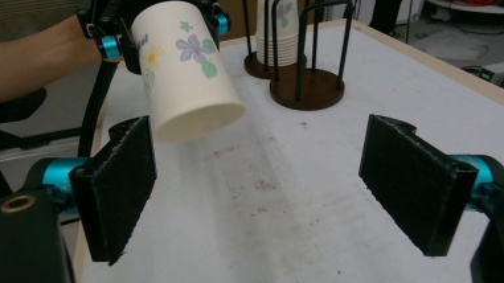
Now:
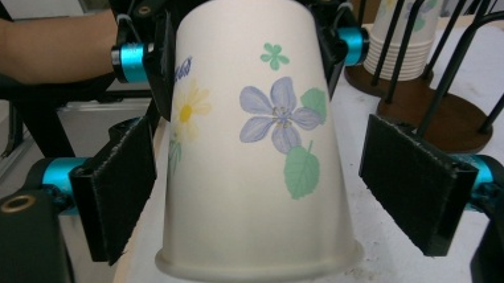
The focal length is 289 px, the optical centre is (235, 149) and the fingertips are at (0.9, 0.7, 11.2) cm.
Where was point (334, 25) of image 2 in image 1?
[211, 14]
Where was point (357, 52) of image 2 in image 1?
[225, 25]
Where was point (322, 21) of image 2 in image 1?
[204, 12]
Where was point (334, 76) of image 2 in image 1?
[215, 35]
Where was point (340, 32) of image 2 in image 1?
[215, 16]
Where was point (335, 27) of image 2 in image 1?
[212, 14]
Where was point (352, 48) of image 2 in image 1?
[222, 23]
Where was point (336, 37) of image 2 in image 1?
[213, 19]
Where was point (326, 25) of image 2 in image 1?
[206, 14]
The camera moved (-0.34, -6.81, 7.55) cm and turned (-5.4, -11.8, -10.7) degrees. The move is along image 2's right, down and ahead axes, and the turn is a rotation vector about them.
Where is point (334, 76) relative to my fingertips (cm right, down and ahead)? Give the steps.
In image 1: (215, 35)
Lens distortion: small
With the camera's turn undone = (215, 35) rotated by (5.4, 11.8, 10.7) degrees = (301, 4)
Disparity in y = 4 − 76 = -72 px
Pixels from centre = 4 − 149 = -145 px
Depth = (focal length × move down − pixels from centre × move ahead) ÷ disparity = (289 × (-6.81) − (-145) × 7.55) ÷ (-72) = (-1968.09 − (-1094.75)) ÷ (-72) = -873.34 ÷ (-72) = 12.1 cm
Right of the camera = (x − centre x) × depth ÷ focal length = (334 − 235) × 12.1 ÷ 289 = 4.1 cm
Down from the camera = (y − centre y) × depth ÷ focal length = (76 − 149) × 12.1 ÷ 289 = -3.1 cm
Offset = (right, down, depth) − fingertips = (4.1, -3.1, 12.1) − (0.9, 0.7, 11.2) = (3.2, -3.8, 0.9) cm
If I closed now, would that point be between the fingertips? no
